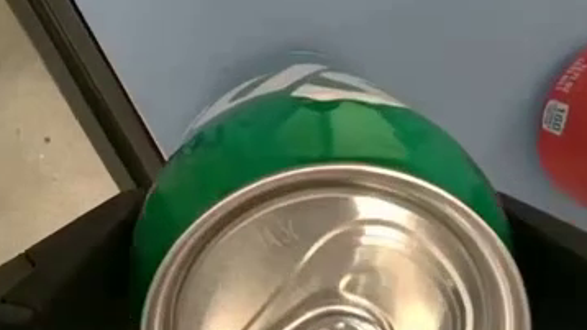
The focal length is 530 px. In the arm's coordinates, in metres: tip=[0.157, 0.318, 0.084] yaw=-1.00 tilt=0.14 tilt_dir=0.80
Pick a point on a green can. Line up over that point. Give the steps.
Green can: pixel (335, 302)
Where the gripper would land: (320, 214)
Gap right in the image ≈ -0.001 m
Gap up in the image ≈ 0.003 m
Image right, in the arm's axes = (cos(yaw), sin(yaw)) = (cos(-1.00), sin(-1.00)) = (0.540, -0.841)
Image up, in the arm's axes = (-sin(yaw), cos(yaw)) = (0.841, 0.540)
Move = gap right × image right + gap up × image up = -0.001 × (0.540, -0.841) + 0.003 × (0.841, 0.540) = (0.002, 0.002) m
Goal = tip + move = (0.157, 0.318) + (0.002, 0.002) = (0.159, 0.320) m
Length of the move = √(0.002² + 0.002²) = 0.003 m
Lined up already (within 0.02 m)? 0.003 < 0.02, so yes
